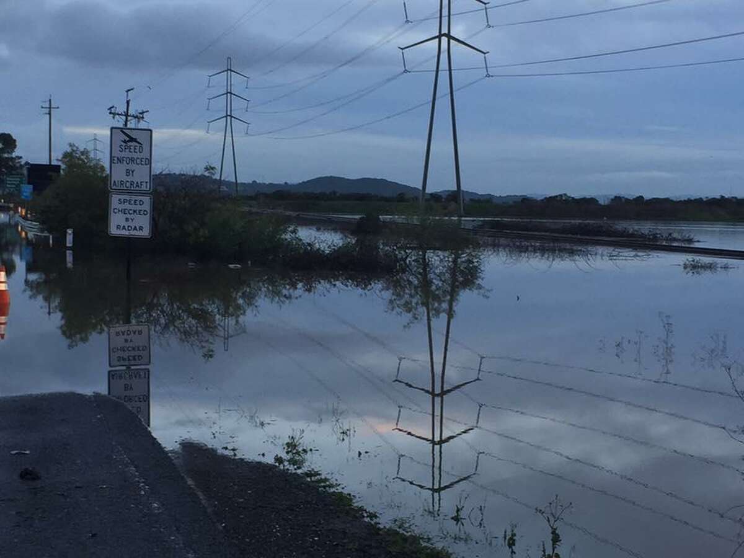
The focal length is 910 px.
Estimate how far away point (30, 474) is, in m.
7.385
